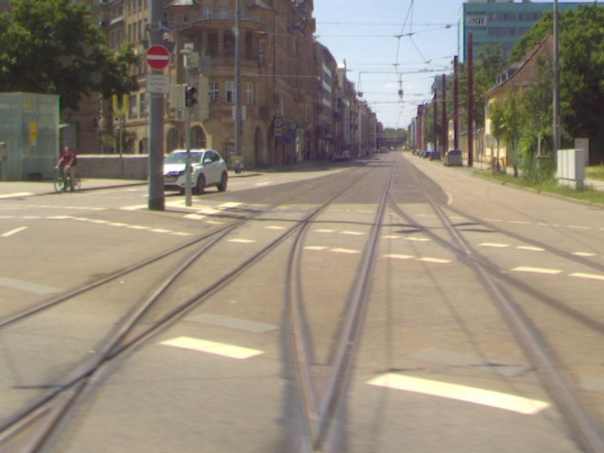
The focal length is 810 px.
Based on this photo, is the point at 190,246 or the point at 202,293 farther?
the point at 190,246

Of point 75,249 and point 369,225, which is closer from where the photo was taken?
point 75,249

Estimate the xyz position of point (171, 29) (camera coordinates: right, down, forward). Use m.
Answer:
(-12.22, -17.96, 76.51)

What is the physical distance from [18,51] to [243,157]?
55.6 ft

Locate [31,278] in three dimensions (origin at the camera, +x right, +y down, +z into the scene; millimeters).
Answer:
(-3153, 564, 10025)

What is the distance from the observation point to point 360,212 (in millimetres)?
20282

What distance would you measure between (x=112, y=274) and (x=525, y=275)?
5107 mm

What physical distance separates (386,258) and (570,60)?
50487mm

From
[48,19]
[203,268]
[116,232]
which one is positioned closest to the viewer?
[203,268]

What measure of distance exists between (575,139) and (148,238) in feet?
163

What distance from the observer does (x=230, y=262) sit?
36.9 feet

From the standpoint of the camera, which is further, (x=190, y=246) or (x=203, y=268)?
(x=190, y=246)

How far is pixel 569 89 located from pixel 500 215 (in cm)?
4169

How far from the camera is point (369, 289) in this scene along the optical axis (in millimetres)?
8971

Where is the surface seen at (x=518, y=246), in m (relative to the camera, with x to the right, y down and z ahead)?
(3.44, 0.31, 12.61)

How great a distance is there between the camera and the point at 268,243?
1356cm

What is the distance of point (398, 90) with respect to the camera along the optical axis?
5763 centimetres

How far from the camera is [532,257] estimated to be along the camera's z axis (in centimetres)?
1118

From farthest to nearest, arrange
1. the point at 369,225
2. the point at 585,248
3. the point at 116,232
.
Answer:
the point at 369,225 > the point at 116,232 > the point at 585,248

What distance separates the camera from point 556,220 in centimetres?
1806

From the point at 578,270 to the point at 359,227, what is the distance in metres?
6.61

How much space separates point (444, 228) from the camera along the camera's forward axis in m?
16.1

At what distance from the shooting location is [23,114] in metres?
40.7
